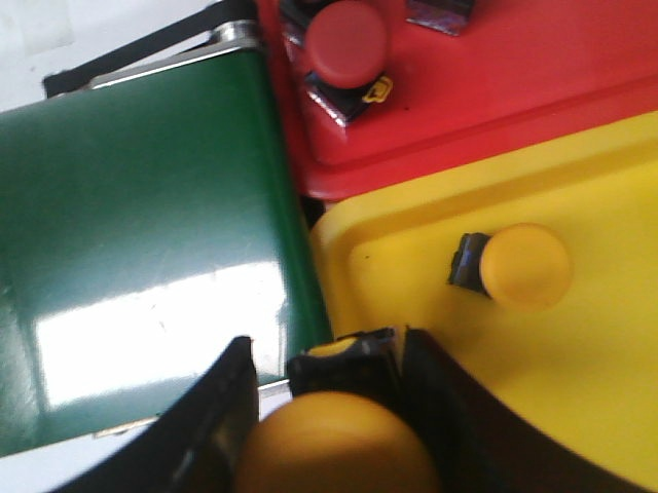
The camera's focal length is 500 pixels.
Input: With pixel columns counted from the left edge, is the centre column minus the yellow tray at pixel column 572, row 365's column positive or negative?
Output: Negative
Input: In the picture, is moving to the yellow tray at pixel column 572, row 365 from the centre a move away from or towards the right edge?
Output: Towards
Input: After flipping this image so top swaps with bottom, is the red tray at pixel column 538, row 71 on the right or left?
Output: Right
Input: To slide the red button at pixel column 345, row 43 toward the yellow cap at pixel column 526, row 271, which way should I push it, right or left, from the camera's view?
Output: Right
